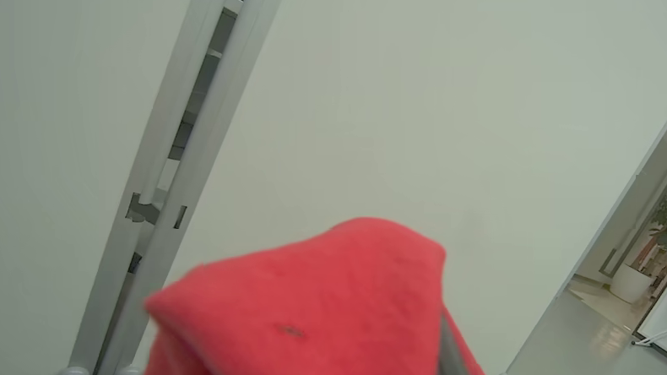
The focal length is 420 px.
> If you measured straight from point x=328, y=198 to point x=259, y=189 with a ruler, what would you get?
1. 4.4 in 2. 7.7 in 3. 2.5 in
1
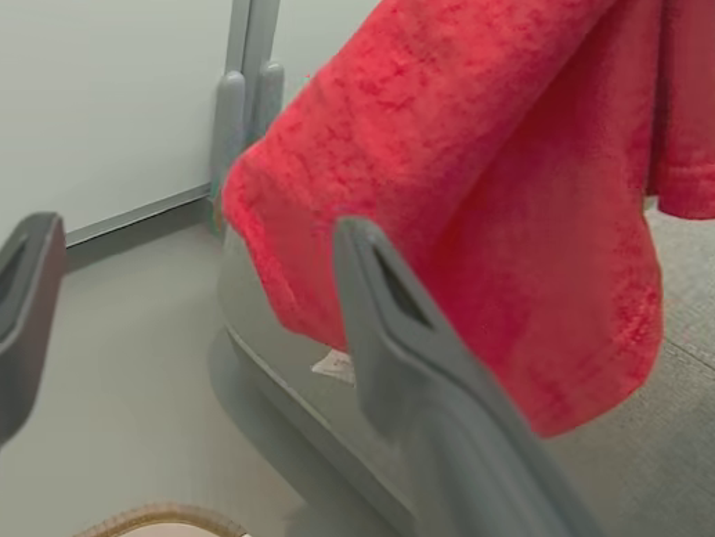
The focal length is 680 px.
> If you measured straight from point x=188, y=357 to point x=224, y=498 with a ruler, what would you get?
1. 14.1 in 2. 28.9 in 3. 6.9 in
3
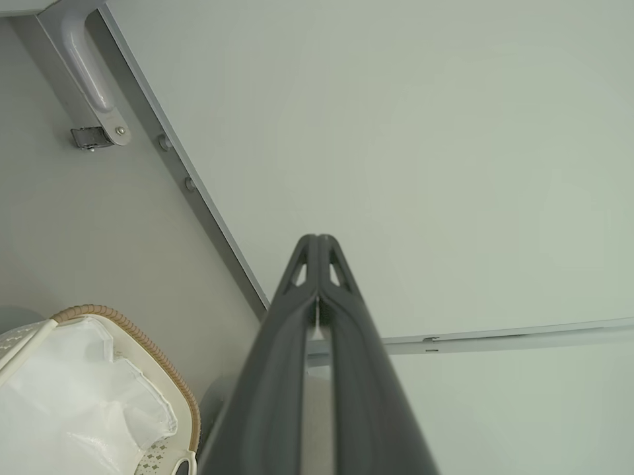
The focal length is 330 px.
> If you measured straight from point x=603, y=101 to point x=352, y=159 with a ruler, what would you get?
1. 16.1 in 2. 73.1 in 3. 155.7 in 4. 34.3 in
1
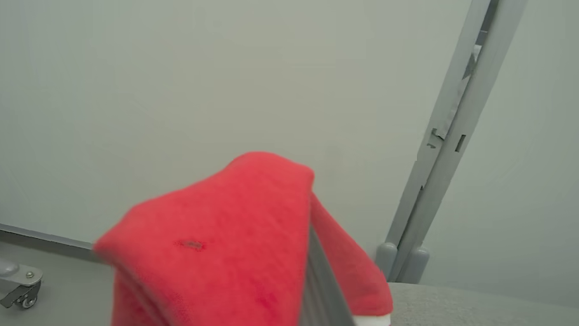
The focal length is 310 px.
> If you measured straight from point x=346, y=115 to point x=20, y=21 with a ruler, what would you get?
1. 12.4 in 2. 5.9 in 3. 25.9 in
3
